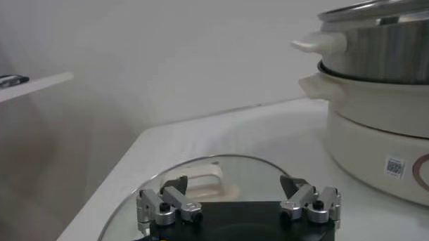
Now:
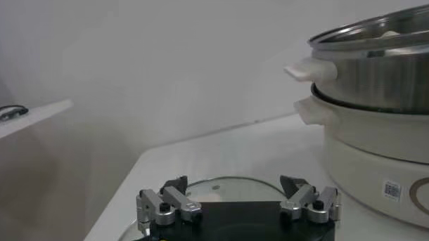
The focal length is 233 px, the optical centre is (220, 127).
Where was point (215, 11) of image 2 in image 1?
out of view
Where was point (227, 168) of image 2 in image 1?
[227, 148]
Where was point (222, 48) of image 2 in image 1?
[228, 27]
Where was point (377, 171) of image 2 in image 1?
[380, 147]
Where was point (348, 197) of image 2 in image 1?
[348, 175]
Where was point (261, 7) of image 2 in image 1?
out of view
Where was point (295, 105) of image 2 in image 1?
[300, 82]
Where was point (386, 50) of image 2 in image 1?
[401, 16]
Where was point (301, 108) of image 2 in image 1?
[306, 84]
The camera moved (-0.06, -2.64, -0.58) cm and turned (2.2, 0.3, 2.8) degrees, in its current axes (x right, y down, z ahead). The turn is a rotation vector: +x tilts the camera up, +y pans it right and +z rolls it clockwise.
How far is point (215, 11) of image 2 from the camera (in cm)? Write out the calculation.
Match in image 1: out of view, so can't triangulate
Depth ≈ 57.5 cm
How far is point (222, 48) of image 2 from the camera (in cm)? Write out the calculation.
Match in image 1: (228, 27)
Lens distortion: small
Corrected for the turn = (228, 27) rotated by (-2.2, -0.3, -2.8) degrees = (222, 37)
Parallax in y = 37 - 48 = -11 px
Pixels from centre = 37 - 127 = -90 px
Depth = (focal length × move down - pixels from centre × move ahead) / parallax = (233 × (-2.64) - (-90) × (-0.58)) / (-11) = (-615.12 - 52.2) / (-11) = -667.32 / (-11) = 60.7 cm
